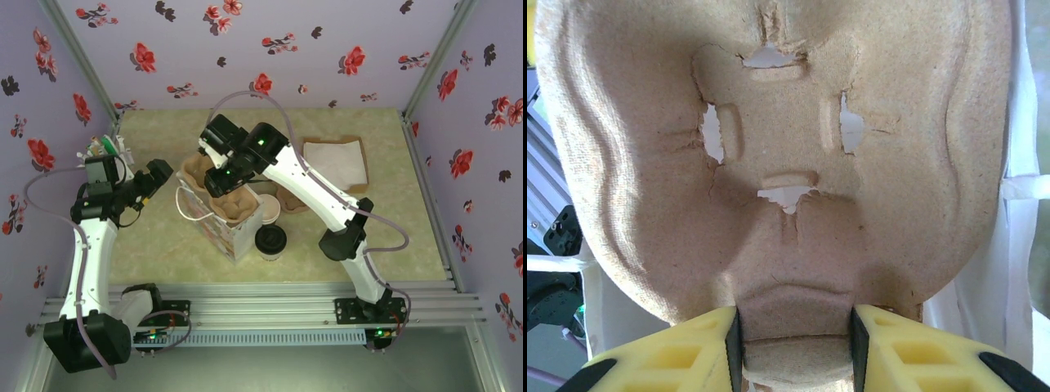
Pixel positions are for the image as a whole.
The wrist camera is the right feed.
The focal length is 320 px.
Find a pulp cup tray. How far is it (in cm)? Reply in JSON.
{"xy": [789, 164], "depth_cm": 10.8}
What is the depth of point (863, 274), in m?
0.092
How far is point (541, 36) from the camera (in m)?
0.066
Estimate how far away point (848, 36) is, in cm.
8.7
